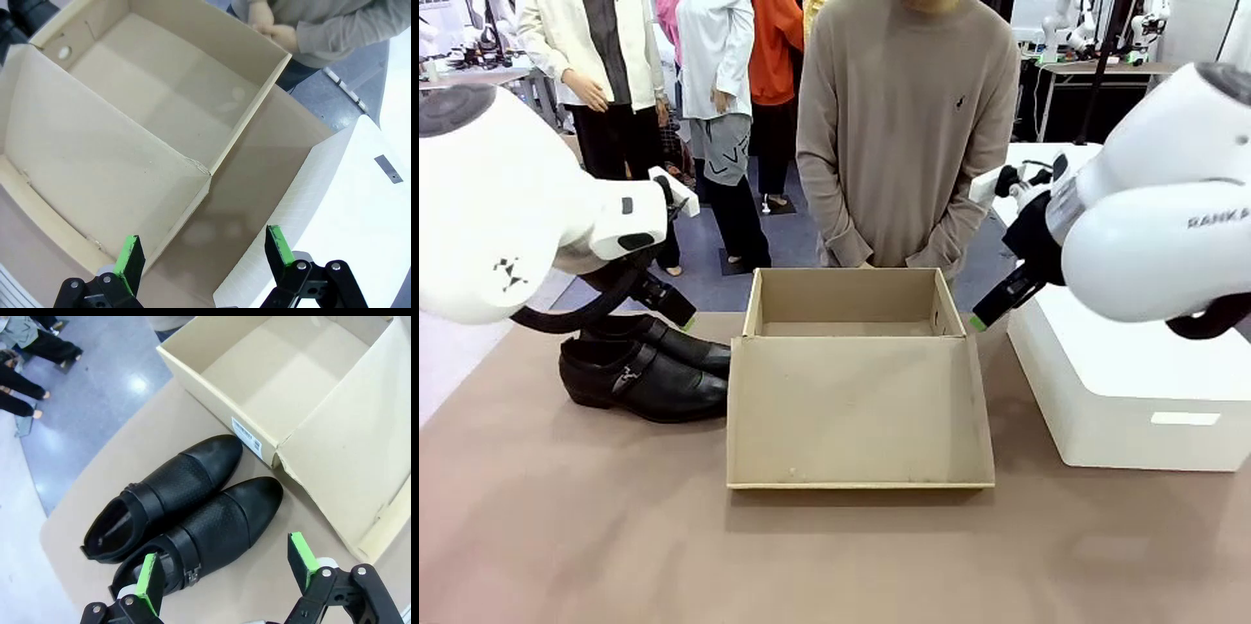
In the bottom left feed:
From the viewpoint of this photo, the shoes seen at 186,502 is 1.0 ft away.
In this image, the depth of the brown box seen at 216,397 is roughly 0.8 ft.
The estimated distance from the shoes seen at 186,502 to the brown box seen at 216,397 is 0.5 ft.
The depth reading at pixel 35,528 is 4.7 ft.
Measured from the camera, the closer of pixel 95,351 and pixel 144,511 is pixel 144,511.
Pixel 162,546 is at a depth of 0.9 ft.
